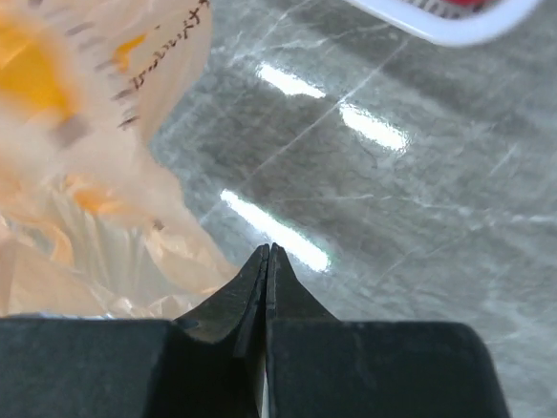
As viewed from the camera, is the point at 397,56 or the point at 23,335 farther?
the point at 397,56

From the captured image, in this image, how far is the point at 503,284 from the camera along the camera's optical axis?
10.67 inches

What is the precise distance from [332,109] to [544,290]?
0.705ft

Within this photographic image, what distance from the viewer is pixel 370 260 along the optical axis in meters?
0.31

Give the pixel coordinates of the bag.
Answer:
[75,173]

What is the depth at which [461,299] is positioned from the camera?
11.13 inches

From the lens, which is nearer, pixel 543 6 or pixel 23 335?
pixel 23 335

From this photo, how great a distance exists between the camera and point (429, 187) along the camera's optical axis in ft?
0.97

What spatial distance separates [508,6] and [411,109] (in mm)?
121

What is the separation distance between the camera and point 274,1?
361 mm

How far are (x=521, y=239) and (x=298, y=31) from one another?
0.26 metres

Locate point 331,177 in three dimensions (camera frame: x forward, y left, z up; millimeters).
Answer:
(332, -47, 28)

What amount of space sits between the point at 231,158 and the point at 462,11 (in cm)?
23.4

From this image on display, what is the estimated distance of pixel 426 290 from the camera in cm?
29.4

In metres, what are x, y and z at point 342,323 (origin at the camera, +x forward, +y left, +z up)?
(0.034, -0.006, -0.010)

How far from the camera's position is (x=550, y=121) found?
26.1 centimetres

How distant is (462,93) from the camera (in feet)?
0.94

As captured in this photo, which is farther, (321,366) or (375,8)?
(375,8)
